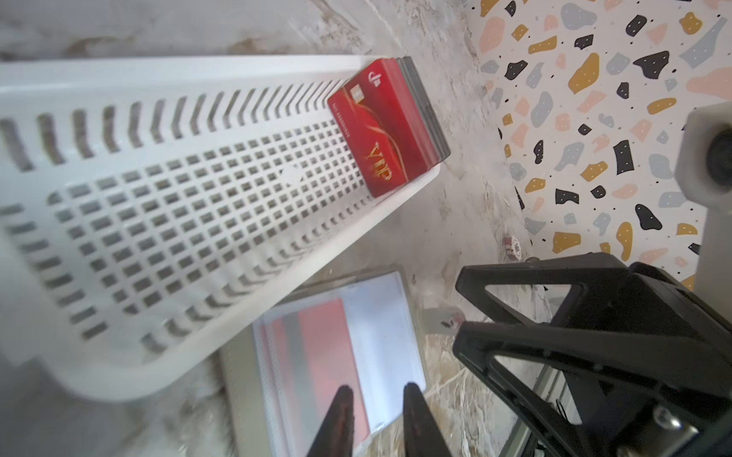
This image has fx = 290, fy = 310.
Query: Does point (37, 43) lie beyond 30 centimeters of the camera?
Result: No
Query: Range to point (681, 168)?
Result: That's 11.1 centimeters.
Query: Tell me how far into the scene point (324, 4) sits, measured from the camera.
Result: 27.6 centimeters or so.
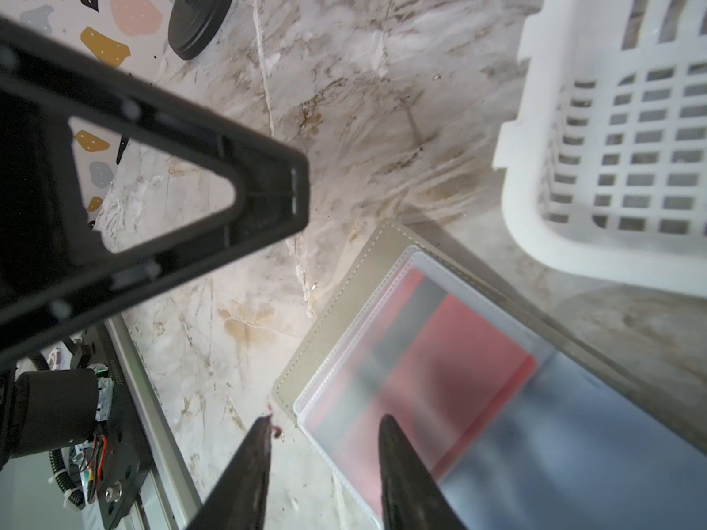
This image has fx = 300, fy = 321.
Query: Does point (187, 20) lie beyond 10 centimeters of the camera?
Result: Yes
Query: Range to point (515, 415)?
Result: That's 11.1 centimeters.
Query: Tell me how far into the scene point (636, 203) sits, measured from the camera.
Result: 11.4 centimeters or so.
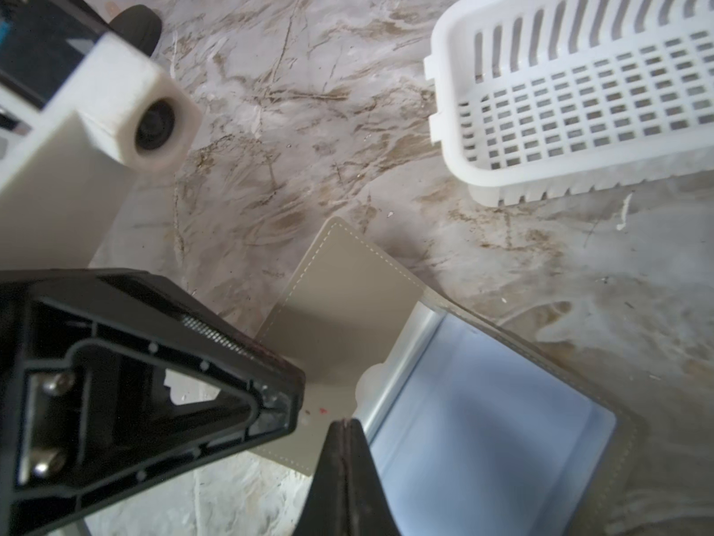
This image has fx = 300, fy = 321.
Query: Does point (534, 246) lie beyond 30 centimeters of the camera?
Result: No
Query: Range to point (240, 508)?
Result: That's 16.4 centimeters.
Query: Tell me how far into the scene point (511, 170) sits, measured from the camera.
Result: 12.4 centimeters or so.
